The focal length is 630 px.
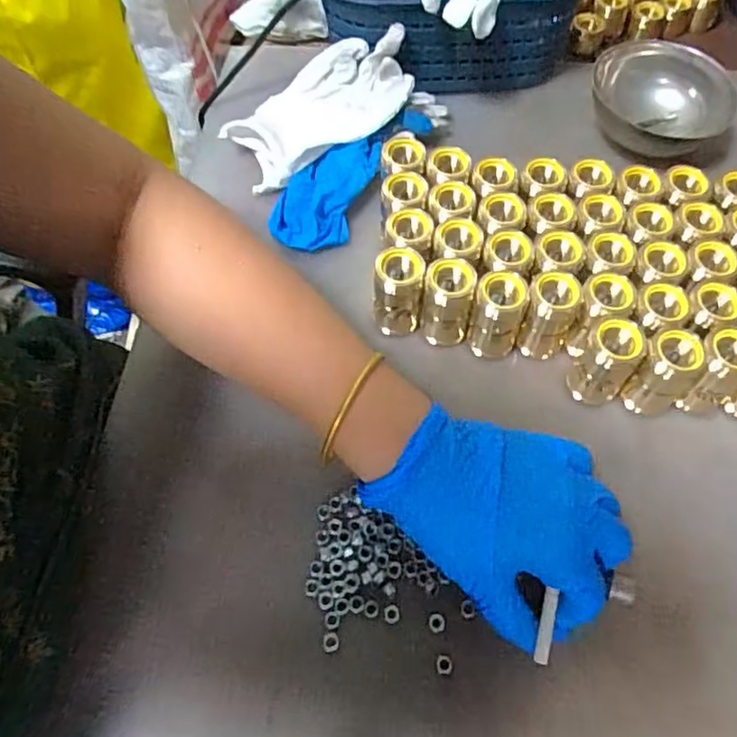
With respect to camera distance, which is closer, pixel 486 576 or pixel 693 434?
pixel 486 576

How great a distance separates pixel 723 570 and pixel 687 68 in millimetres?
375

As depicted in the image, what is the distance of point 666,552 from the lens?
1.158 ft

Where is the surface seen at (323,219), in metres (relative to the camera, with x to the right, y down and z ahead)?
(-0.032, -0.110, 0.449)

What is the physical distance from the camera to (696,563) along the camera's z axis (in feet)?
1.156

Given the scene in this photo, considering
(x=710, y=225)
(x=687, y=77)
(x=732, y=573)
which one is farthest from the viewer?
(x=687, y=77)

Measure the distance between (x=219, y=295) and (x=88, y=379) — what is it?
0.105 meters

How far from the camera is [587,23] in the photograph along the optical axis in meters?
0.519

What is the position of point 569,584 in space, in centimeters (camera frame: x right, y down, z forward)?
(9.8, 10.3, 31.7)

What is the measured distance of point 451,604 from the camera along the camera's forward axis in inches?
13.47

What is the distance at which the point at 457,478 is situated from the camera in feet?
1.038

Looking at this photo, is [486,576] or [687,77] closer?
[486,576]

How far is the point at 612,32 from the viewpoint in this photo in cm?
53.3

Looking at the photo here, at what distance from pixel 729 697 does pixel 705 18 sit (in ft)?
1.906

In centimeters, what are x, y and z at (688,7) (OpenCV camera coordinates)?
(30.2, -34.0, 54.1)

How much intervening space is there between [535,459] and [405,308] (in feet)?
0.437

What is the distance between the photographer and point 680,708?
1.078 feet

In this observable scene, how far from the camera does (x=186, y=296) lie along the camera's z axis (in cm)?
30.9

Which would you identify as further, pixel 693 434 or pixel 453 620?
pixel 693 434

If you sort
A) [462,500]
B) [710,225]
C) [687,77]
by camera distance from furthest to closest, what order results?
[687,77]
[710,225]
[462,500]

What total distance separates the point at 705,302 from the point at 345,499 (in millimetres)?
243

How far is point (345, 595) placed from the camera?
1.147ft

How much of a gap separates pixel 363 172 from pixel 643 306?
0.727 ft
